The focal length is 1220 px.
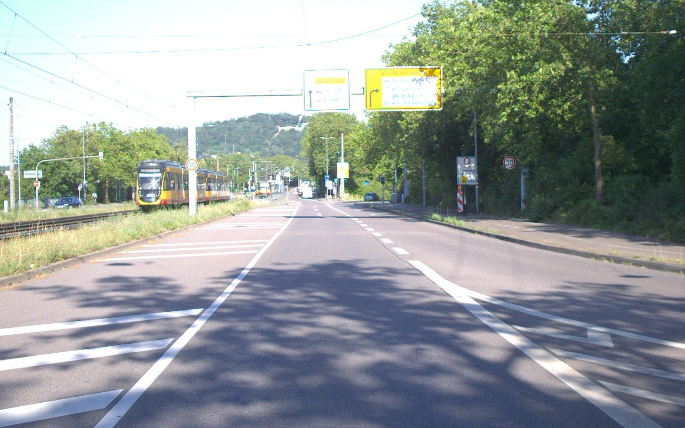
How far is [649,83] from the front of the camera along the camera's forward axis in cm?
6036

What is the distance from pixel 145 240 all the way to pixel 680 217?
593 inches

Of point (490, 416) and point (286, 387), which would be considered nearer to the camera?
point (490, 416)

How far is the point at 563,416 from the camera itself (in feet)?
27.3

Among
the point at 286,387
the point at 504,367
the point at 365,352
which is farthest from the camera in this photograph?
the point at 365,352

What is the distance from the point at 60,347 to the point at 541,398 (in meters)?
4.98

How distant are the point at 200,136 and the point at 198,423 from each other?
50.6 m

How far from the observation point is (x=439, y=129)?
75.9m

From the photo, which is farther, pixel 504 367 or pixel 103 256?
pixel 103 256

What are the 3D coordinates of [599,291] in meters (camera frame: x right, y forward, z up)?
(4.03, 19.03, -1.27)

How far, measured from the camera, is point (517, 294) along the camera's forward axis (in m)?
18.2

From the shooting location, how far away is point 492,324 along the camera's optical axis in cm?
1425

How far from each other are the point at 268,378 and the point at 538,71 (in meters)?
36.8

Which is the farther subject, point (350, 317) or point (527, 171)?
point (527, 171)

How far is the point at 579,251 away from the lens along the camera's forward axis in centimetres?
2998

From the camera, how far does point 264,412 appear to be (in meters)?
8.55

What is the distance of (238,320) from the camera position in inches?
567

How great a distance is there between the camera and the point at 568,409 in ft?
28.2

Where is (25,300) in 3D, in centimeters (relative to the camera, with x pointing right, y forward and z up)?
(-427, 1660, -123)

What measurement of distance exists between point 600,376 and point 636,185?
34.9 meters

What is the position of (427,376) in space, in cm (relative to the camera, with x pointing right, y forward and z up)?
(72, 1003, -136)

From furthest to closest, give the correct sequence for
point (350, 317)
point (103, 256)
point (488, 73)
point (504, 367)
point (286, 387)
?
1. point (488, 73)
2. point (103, 256)
3. point (350, 317)
4. point (504, 367)
5. point (286, 387)

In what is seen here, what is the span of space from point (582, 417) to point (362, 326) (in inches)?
225
